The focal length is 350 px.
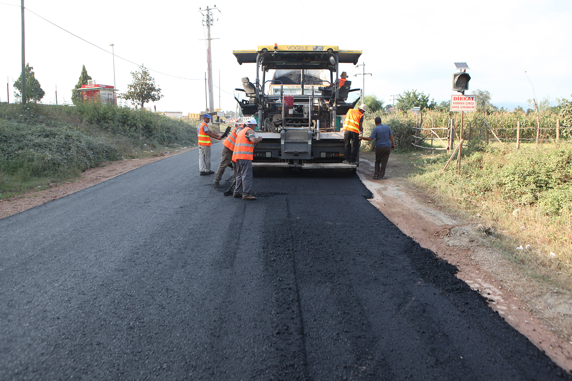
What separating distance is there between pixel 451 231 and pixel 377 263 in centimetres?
180

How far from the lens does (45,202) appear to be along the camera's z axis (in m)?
6.52

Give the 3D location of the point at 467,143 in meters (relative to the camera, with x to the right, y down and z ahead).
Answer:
(5.29, -1.36, 10.29)

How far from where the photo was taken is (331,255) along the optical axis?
13.1ft

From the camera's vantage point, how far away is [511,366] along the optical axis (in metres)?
2.27

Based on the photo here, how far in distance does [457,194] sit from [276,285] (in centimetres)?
489

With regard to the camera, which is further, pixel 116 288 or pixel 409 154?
pixel 409 154

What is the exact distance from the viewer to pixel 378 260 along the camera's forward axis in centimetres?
388

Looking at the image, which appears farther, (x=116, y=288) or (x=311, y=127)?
(x=311, y=127)

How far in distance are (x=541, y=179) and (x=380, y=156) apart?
142 inches

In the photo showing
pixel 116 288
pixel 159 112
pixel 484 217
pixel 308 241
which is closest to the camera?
pixel 116 288

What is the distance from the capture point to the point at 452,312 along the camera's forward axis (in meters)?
2.88

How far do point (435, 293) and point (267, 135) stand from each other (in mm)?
5723

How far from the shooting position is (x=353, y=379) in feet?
7.03

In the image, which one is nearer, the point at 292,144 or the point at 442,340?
the point at 442,340

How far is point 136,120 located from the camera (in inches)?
734

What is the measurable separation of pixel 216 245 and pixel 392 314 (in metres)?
2.22

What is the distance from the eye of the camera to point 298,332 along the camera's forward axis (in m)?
2.58

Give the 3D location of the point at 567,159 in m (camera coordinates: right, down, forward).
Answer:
(4.81, -0.53, 6.03)

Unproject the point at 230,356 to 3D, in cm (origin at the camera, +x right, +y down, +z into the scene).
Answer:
(-37, 110, 234)

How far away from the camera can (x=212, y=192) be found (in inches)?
283

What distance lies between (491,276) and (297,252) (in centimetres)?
203

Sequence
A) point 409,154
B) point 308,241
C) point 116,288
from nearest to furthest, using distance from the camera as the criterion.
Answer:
1. point 116,288
2. point 308,241
3. point 409,154
